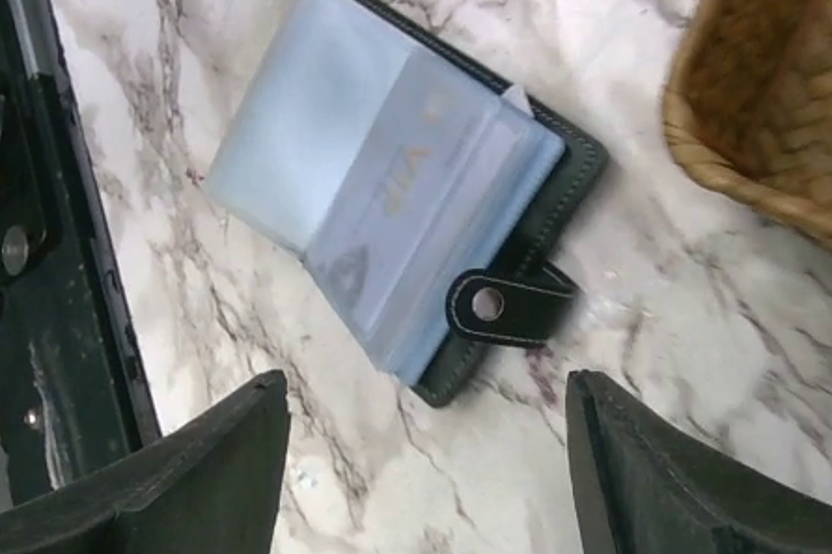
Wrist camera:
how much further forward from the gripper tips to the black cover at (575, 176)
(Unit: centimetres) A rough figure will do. 9
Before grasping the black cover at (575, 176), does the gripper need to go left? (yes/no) No.
